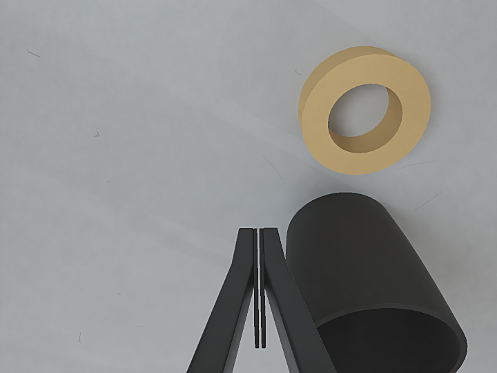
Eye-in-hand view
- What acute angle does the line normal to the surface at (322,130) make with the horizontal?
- 90 degrees
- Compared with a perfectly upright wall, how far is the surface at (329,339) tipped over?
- 1 degree
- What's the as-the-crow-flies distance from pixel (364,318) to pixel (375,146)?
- 10.0 cm
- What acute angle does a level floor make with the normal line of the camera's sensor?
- 58 degrees
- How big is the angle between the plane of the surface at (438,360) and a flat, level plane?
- 90 degrees
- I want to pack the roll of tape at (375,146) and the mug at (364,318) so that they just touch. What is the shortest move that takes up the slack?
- 2.0 cm
